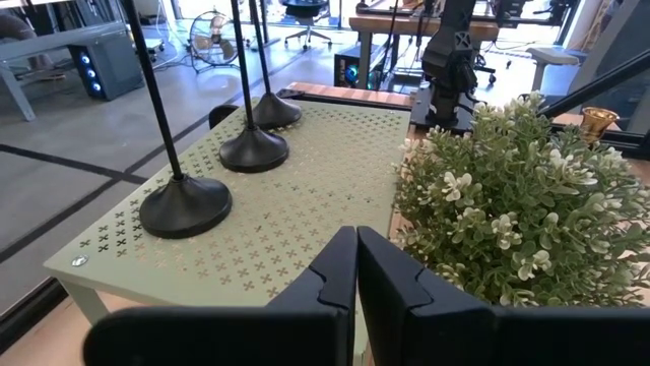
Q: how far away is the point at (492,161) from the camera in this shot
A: 21.5 centimetres
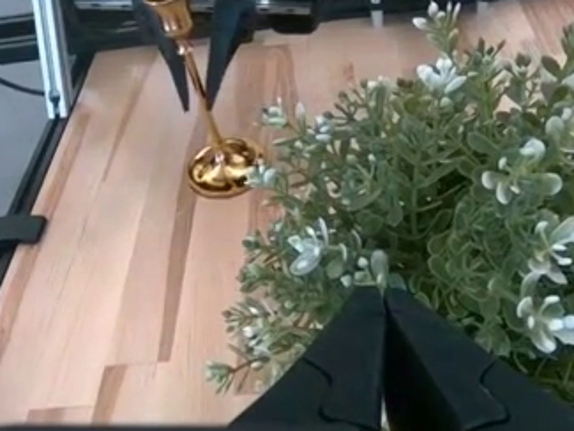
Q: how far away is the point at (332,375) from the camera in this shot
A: 6.9 centimetres
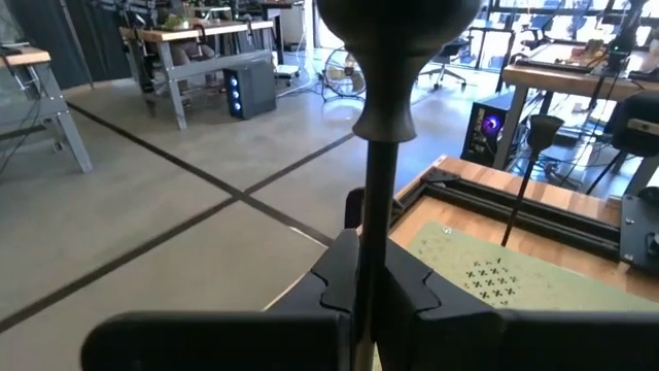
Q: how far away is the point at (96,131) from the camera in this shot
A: 329.9 centimetres
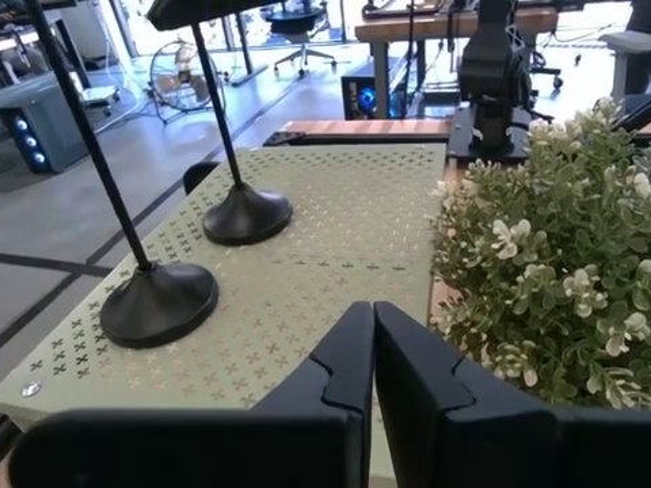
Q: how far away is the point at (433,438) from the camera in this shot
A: 6.1 centimetres
